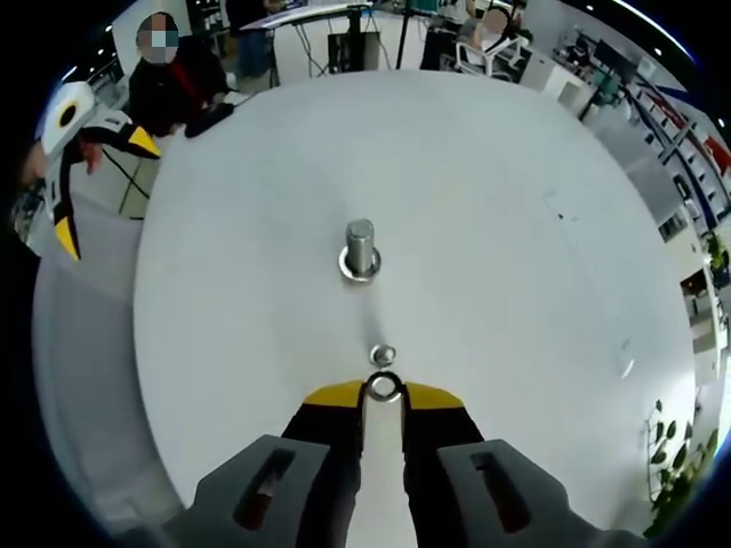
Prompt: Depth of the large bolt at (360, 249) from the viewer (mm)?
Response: 167 millimeters

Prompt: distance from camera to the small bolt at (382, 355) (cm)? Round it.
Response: 19 centimeters

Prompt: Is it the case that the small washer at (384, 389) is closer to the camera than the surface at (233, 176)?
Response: yes

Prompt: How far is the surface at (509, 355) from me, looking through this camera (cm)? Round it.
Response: 19 centimeters

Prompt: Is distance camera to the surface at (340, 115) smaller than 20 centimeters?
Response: no

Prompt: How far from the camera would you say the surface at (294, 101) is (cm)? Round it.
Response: 34 centimeters

